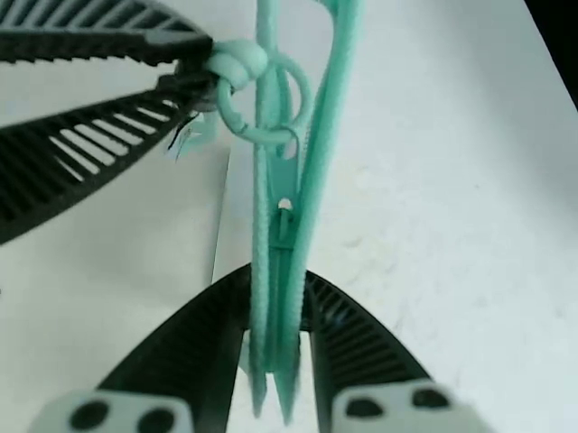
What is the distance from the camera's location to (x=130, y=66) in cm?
28.6

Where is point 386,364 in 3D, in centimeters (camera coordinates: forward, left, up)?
(9.1, -2.3, -3.4)

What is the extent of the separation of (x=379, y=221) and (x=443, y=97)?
0.120 m

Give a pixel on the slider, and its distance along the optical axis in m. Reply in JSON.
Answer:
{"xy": [284, 220], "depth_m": 0.130}

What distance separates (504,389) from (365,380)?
0.336 meters

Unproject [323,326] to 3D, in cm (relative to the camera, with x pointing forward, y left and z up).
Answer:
(10.8, -1.1, -3.0)

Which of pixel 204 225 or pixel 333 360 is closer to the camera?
pixel 333 360

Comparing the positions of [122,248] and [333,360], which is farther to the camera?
[122,248]

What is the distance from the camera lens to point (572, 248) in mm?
372

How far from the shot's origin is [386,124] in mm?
333

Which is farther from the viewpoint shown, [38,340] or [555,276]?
[555,276]

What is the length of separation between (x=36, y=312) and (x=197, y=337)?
21.7cm

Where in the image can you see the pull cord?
(236, 64)

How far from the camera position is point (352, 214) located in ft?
1.064

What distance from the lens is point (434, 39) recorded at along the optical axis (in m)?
0.346

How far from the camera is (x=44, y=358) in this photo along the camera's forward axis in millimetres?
266

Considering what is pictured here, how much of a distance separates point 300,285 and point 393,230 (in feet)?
0.732

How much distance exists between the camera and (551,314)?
0.365 m

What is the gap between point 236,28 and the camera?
1.001ft
